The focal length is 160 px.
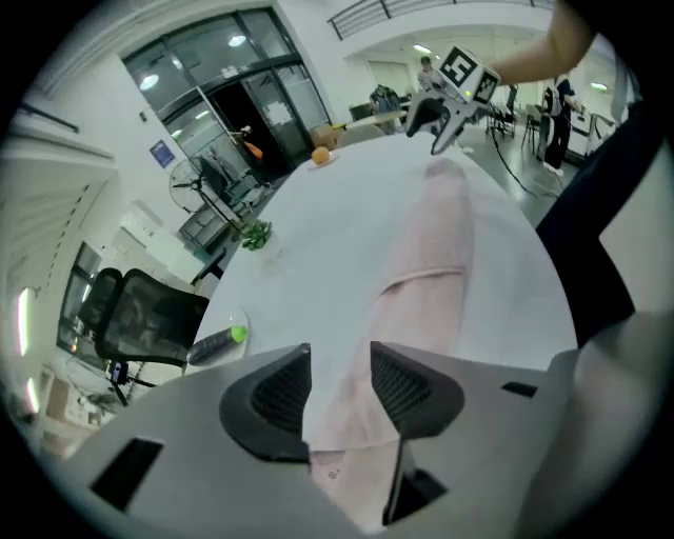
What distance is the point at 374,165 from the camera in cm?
42.7

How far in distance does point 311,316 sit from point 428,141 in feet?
2.28

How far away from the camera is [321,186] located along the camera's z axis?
454 millimetres

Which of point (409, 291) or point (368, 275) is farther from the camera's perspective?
point (368, 275)

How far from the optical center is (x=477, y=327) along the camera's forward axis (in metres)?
0.14

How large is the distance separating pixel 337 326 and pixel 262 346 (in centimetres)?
12.4

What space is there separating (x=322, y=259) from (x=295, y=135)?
13.851ft

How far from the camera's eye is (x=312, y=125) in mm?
3132

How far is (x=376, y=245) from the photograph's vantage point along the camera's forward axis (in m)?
0.25

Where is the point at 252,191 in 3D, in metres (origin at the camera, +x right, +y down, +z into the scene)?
(-1.806, -1.655, 2.929)

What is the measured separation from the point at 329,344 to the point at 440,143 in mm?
439

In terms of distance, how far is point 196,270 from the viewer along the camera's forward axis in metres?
2.23

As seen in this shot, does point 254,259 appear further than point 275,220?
No

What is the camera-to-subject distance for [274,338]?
0.22 m

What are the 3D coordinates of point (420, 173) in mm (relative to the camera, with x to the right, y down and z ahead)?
(205, -237, 331)

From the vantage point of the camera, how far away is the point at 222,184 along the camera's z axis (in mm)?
2333

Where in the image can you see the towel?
(427, 254)

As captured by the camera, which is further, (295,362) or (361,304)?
(361,304)
